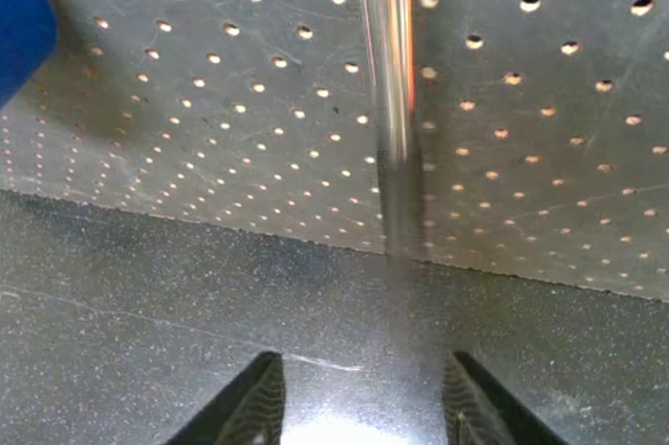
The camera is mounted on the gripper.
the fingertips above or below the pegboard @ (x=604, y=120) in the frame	below
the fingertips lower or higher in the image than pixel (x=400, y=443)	higher
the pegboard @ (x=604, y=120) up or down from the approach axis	up
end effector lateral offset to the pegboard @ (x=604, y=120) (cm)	right 7.5
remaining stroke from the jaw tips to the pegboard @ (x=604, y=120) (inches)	2.6
